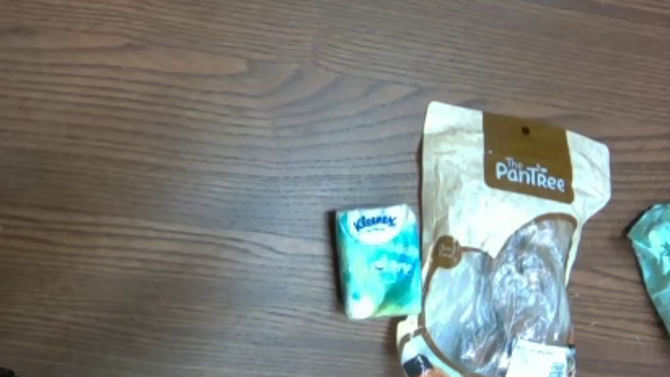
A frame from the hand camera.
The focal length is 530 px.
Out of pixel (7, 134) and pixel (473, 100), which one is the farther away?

Pixel (473, 100).

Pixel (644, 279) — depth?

443 mm.

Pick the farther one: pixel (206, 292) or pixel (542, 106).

Pixel (542, 106).

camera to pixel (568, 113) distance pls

444 mm.

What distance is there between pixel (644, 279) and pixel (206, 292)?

345 mm.

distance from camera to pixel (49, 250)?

340 mm.

